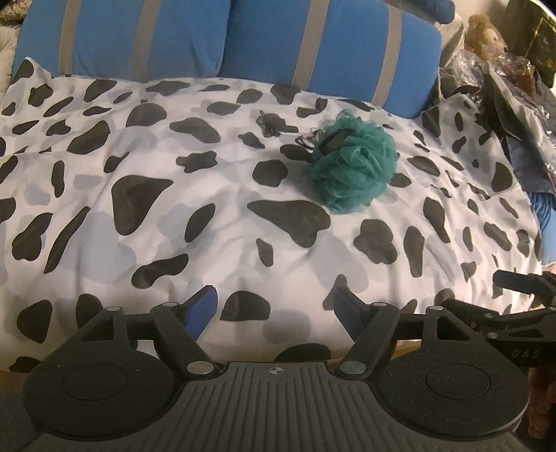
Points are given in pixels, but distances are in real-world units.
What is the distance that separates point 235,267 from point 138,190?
15.3cm

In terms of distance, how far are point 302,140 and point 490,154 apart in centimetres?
50.4

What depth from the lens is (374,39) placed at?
478 millimetres

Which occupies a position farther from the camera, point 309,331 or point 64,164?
point 64,164

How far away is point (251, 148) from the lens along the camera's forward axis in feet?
1.27

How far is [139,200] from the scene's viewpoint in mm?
268

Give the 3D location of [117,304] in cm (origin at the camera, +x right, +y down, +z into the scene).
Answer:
(-14.5, 6.7, 19.9)

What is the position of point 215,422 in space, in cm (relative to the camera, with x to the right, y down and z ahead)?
(-1.2, 4.0, 4.2)

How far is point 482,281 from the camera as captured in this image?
332 millimetres

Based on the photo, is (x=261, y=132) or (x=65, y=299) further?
(x=261, y=132)

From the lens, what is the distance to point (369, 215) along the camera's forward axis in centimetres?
34.9

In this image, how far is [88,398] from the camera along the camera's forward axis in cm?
3.9

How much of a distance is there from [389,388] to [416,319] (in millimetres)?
45

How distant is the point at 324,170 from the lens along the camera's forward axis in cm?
31.9

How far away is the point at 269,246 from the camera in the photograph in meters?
0.27

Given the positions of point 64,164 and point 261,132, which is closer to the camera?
point 64,164

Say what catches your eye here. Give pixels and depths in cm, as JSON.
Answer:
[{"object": "cow-print blanket", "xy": [208, 222], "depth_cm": 27.3}]

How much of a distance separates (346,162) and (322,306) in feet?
0.55
